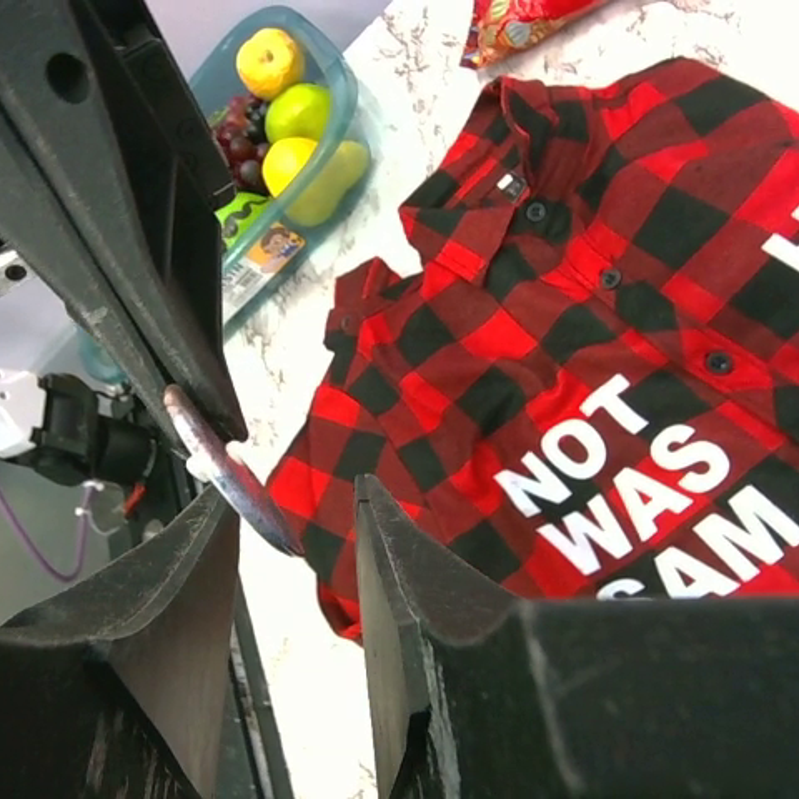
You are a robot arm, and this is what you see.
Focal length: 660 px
The garment at (603, 395) is positioned to the gripper's right.
